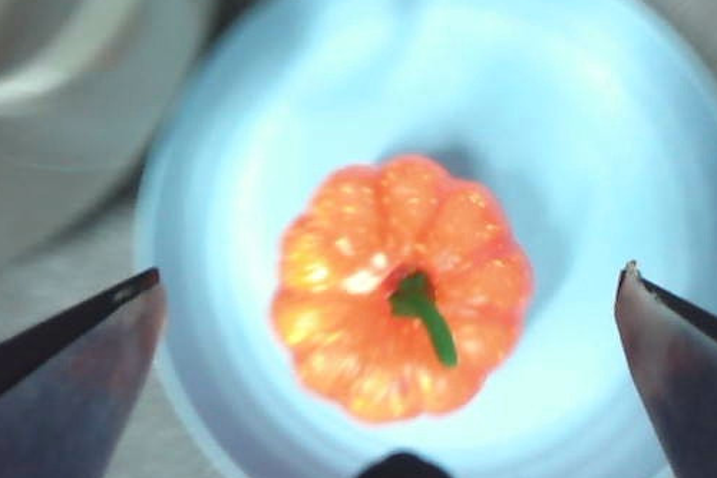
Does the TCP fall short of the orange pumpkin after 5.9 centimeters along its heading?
no
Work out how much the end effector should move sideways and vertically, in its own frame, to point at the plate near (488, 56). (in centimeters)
right: 3.5 centimeters, then up: 2.4 centimeters
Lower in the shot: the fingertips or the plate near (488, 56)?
the fingertips
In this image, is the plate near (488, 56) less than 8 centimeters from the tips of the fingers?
no
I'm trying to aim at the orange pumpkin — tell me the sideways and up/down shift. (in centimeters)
right: 0.3 centimeters, then down: 2.4 centimeters
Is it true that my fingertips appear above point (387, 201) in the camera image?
no
